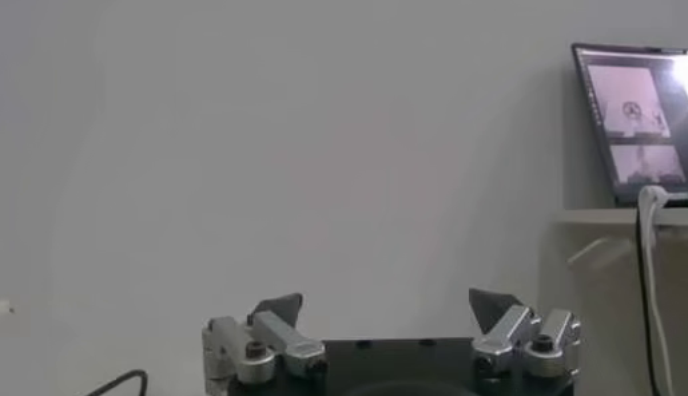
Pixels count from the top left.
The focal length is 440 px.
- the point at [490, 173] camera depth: 638 mm
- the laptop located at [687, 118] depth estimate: 613 mm
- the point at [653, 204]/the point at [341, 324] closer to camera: The point at [653, 204]
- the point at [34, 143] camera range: 544 mm
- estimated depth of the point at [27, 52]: 546 mm
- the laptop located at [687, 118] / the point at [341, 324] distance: 587 mm
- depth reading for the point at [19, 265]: 540 mm
